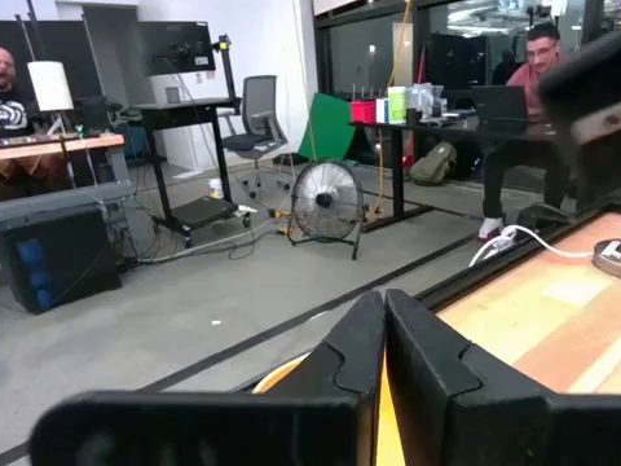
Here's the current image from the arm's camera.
* **greater camera distance (point (163,320), point (366,154)):** point (366,154)
* **depth diff point (56,166) - point (444,372) (metres):** 2.25
* **point (192,170) vs point (415,267) farther:** point (192,170)
* **point (20,325) z-depth (metres):** 2.21
* **point (366,154) to point (163,320) straight line (metres):** 2.77
